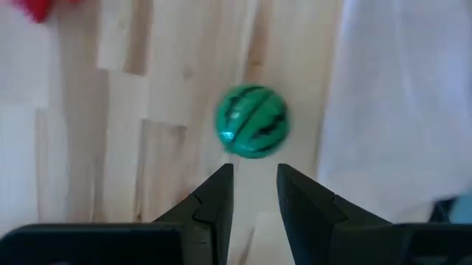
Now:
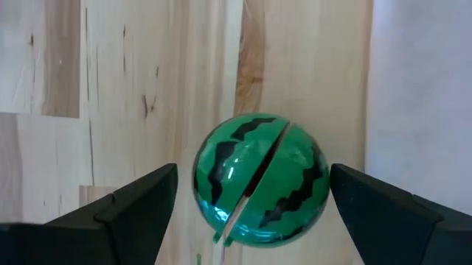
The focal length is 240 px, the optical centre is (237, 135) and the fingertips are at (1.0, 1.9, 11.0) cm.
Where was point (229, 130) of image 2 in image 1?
[237, 91]
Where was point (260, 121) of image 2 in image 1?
[255, 87]
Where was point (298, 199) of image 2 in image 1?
[269, 129]
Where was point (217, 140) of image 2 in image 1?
[230, 96]
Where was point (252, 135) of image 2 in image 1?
[250, 95]
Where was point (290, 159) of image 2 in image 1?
[268, 110]
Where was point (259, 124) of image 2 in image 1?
[254, 89]
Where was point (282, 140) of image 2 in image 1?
[266, 99]
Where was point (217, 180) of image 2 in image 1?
[229, 116]
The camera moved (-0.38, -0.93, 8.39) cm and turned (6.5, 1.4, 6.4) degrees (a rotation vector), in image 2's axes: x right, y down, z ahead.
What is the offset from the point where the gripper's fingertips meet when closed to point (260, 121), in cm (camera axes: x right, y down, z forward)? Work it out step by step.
Same point in image 1: (255, 87)
Lens distortion: small
Without the rotation = (255, 87) rotated by (-6.5, -1.4, -6.4) degrees = (245, 113)
Disparity in x = 245 - 260 = -15 px
Pixels from centre = 245 - 237 = 8 px
Depth = (focal length · move right - pixels from centre · move ahead) / disparity = (240 · (-0.38) - 8 · 8.39) / (-15) = (-91.2 - 67.12) / (-15) = -158.32 / (-15) = 10.6 cm
Right of the camera = (x - centre x) · depth / focal length = (260 - 237) · 10.6 / 240 = 1.0 cm
Down from the camera = (y - centre y) · depth / focal length = (121 - 135) · 10.6 / 240 = -0.6 cm
Offset = (right, down, depth) - fingertips = (1.0, -0.6, 10.6) - (1.0, 1.9, 11.0) = (0.0, -2.5, -0.4) cm
Would closing now pinch that exact spot? no
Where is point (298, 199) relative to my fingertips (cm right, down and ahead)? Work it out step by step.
Same point in image 1: (269, 129)
Lens distortion: small
Without the rotation = (269, 129) rotated by (-6.5, -1.4, -6.4) degrees = (264, 153)
Disparity in y = 153 - 199 = -46 px
Pixels from centre = 153 - 135 = 18 px
Depth = (focal length · move down - pixels from centre · move ahead) / disparity = (240 · (-0.93) - 18 · 8.39) / (-46) = (-223.2 - 151.02) / (-46) = -374.22 / (-46) = 8.1 cm
Right of the camera = (x - centre x) · depth / focal length = (298 - 237) · 8.1 / 240 = 2.1 cm
Down from the camera = (y - centre y) · depth / focal length = (199 - 135) · 8.1 / 240 = 2.2 cm
Offset = (right, down, depth) - fingertips = (2.1, 2.2, 8.1) - (1.0, 1.9, 11.0) = (1.1, 0.3, -2.9) cm
Would closing now pinch that exact spot? maybe
